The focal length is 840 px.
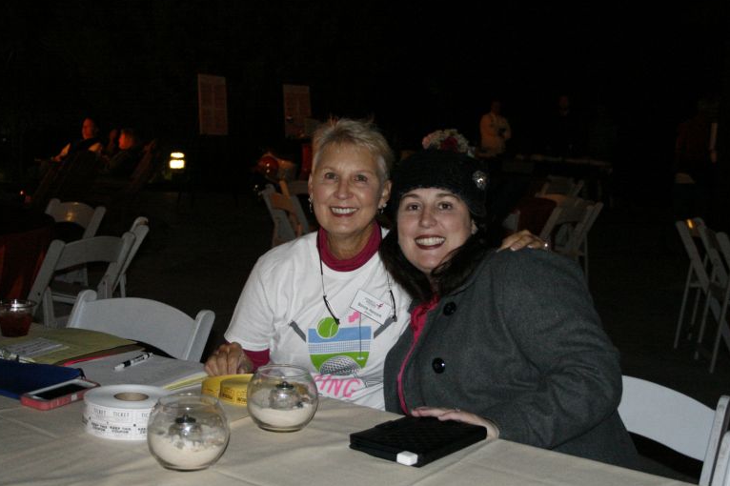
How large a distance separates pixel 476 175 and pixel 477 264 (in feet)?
0.77

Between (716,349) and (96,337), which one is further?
(716,349)

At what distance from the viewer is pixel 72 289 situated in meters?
4.95

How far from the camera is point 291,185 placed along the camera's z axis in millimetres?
7564

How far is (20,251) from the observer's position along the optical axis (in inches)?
168

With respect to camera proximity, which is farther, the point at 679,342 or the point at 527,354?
the point at 679,342

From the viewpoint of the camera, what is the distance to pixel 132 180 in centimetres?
1031

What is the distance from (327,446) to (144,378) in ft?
2.04

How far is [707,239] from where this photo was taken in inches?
198

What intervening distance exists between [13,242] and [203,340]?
2.22 metres

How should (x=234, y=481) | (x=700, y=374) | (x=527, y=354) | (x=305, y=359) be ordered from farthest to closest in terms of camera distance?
(x=700, y=374)
(x=305, y=359)
(x=527, y=354)
(x=234, y=481)

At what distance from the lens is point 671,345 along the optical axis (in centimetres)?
566

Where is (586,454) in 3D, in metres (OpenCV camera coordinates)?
(0.51, 0.49, 1.94)

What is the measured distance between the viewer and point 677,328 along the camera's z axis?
5918 mm

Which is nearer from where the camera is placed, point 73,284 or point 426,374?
point 426,374

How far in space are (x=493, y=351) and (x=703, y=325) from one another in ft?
12.2

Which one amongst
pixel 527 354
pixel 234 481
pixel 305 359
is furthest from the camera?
pixel 305 359

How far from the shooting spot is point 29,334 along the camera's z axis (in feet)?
7.63

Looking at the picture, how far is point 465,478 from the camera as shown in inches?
57.0

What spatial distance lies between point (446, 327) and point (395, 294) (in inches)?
17.1

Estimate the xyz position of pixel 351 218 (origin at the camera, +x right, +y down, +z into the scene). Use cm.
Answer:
(-4, -7, 257)

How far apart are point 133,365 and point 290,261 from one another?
61cm

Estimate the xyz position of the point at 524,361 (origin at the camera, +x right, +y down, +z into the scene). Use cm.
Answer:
(38, 28, 201)
